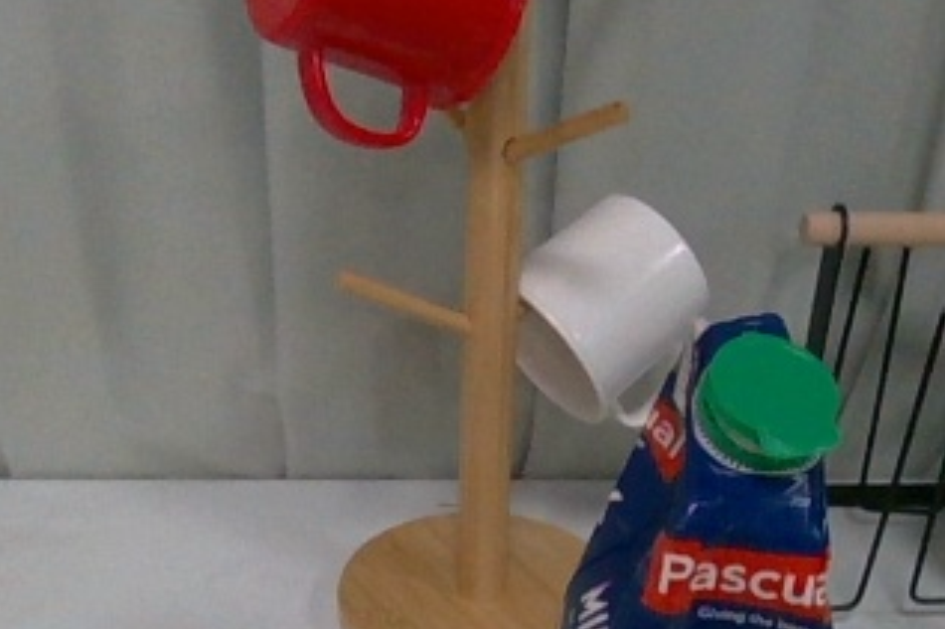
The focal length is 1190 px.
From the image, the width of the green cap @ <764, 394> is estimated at 0.034 metres.
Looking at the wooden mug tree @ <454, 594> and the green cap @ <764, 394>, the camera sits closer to the green cap.
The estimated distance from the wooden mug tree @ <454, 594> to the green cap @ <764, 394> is 0.279 metres.
